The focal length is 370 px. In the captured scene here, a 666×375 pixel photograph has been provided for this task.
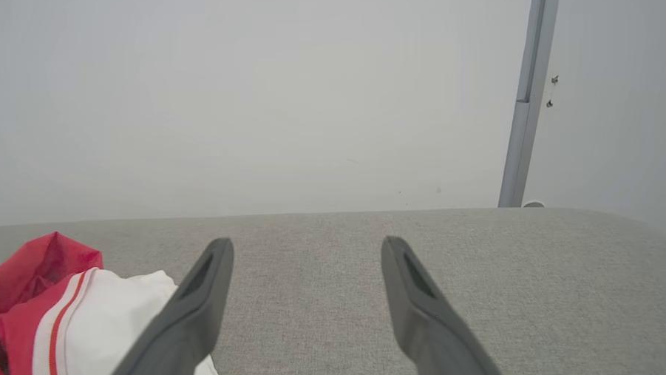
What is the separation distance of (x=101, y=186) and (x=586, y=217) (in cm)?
74.9

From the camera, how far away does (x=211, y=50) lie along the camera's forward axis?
21.94 inches

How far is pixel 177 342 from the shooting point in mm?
76

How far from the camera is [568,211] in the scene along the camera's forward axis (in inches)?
19.60

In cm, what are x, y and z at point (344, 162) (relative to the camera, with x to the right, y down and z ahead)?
(2.0, -4.3, 63.3)

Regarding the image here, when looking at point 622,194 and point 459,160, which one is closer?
point 459,160

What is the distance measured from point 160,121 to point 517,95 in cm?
60.9

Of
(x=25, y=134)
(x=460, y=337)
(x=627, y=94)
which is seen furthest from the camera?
(x=627, y=94)

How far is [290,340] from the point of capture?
28.3cm

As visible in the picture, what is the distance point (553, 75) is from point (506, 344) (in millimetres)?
536

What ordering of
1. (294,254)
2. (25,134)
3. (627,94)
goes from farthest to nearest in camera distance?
(627,94)
(25,134)
(294,254)

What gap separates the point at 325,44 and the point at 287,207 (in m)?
0.28

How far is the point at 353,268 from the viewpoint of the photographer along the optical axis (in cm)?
36.4

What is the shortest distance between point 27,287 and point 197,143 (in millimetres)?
390

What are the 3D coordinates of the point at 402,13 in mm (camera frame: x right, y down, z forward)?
(103, -258, 554)

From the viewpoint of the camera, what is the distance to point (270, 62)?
56.9 cm

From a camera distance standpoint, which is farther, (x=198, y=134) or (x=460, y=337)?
(x=198, y=134)

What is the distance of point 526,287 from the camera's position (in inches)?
13.36

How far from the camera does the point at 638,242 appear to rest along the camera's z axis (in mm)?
420

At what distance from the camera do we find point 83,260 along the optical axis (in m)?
0.28

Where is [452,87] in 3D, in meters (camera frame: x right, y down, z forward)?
(0.187, -0.157, 0.596)

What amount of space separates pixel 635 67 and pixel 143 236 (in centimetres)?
81.8
